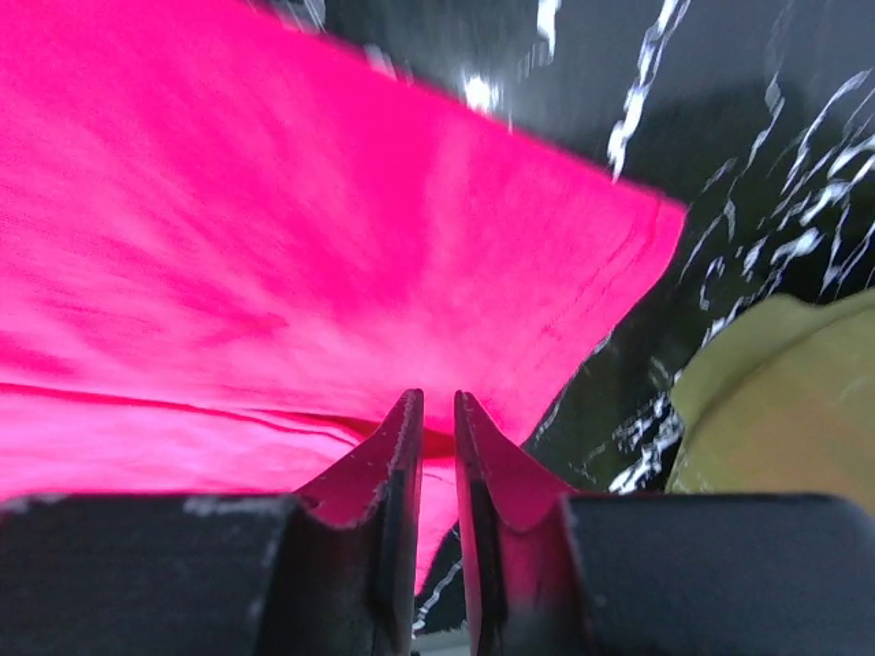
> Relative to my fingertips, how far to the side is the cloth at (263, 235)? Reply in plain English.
Roughly 1.8 in left for the cloth at (263, 235).
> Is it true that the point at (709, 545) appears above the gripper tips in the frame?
No.
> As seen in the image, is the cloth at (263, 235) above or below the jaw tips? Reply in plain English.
The cloth at (263, 235) appears above the jaw tips in the image.
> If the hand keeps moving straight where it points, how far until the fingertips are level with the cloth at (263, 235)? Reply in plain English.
Around 1.1 in to go.
